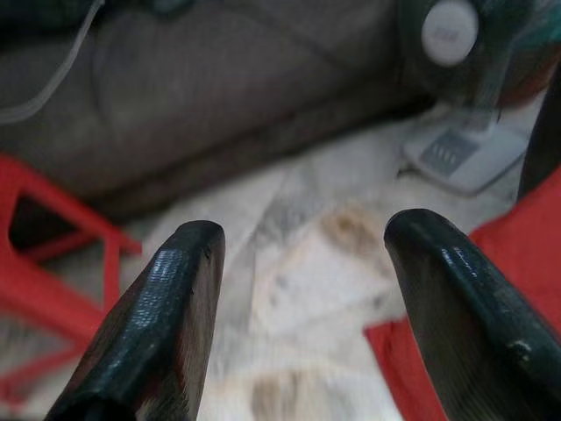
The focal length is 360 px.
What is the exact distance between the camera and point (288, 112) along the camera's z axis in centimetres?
86.2

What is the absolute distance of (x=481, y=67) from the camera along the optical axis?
24.19 inches

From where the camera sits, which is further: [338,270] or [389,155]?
[389,155]

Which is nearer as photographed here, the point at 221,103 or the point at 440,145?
the point at 221,103

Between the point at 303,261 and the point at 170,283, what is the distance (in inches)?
31.84

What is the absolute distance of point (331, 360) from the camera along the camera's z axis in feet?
2.364

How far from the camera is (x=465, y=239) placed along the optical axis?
7.8 centimetres

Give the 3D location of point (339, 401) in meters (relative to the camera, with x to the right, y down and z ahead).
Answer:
(0.110, 0.366, 0.673)

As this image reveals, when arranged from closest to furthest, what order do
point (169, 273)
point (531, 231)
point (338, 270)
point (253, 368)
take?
point (169, 273), point (531, 231), point (253, 368), point (338, 270)

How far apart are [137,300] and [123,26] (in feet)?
3.133

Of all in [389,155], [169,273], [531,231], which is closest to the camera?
[169,273]

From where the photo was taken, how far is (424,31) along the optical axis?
0.645 m

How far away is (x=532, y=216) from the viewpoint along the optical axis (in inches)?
16.88

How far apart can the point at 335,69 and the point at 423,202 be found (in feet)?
1.287

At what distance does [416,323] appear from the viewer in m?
0.084

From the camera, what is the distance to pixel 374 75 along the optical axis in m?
0.849

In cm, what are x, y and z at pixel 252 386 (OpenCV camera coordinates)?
(-6.1, 36.2, 72.3)

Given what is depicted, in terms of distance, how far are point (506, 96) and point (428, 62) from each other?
0.159 m

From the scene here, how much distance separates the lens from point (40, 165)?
2.569ft

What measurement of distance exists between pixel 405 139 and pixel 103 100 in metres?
0.777

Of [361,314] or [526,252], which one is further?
[361,314]

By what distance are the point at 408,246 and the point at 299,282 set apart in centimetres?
76.2

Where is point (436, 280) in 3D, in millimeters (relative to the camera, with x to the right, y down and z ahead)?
(32, 15, 73)
